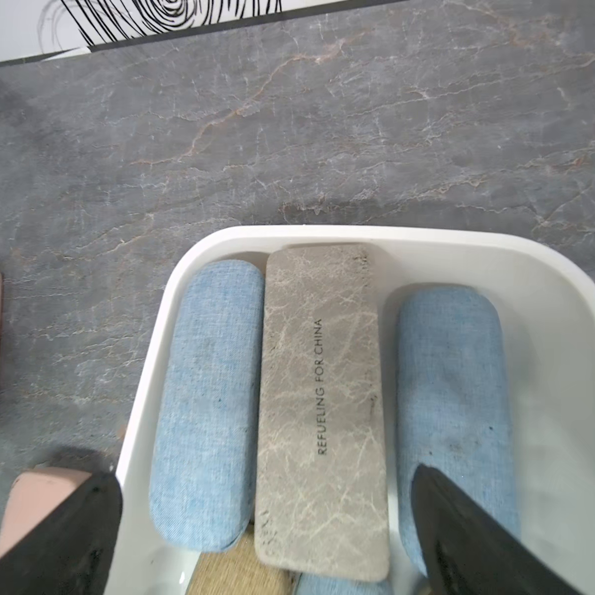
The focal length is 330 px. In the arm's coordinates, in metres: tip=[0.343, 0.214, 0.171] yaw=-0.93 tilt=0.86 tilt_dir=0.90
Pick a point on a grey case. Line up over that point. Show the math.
Grey case: at (322, 407)
Spot straight below the gripper: (313, 463)
Offset right in the image ≈ 0.006 m
Offset up in the image ≈ 0.026 m
Image right, in the arm's axes = (cos(yaw), sin(yaw)) = (cos(-0.93), sin(-0.93)) = (0.598, -0.802)
Image up, in the arm's axes = (-sin(yaw), cos(yaw)) = (0.802, 0.598)
Move = offset right × image right + offset up × image up = 0.006 × (0.598, -0.802) + 0.026 × (0.802, 0.598) = (0.024, 0.011) m
New position = tip + move = (0.343, 0.214) + (0.024, 0.011) = (0.367, 0.225) m
Length of the move = √(0.024² + 0.011²) = 0.026 m
Lined up before the move (within 0.02 m)? 0.026 ≥ 0.02, so no
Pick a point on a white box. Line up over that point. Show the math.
White box: at (571, 319)
Spot straight below the gripper: (313, 463)
Offset right in the image ≈ 0.129 m
Offset up in the image ≈ 0.063 m
Image right, in the arm's axes = (cos(yaw), sin(yaw)) = (cos(-0.93), sin(-0.93)) = (0.598, -0.802)
Image up, in the arm's axes = (-sin(yaw), cos(yaw)) = (0.802, 0.598)
Move = offset right × image right + offset up × image up = 0.129 × (0.598, -0.802) + 0.063 × (0.802, 0.598) = (0.128, -0.066) m
New position = tip + move = (0.343, 0.214) + (0.128, -0.066) = (0.471, 0.148) m
Length of the move = √(0.128² + (-0.066)²) = 0.144 m
Lined up before the move (within 0.02 m)? 0.144 ≥ 0.02, so no
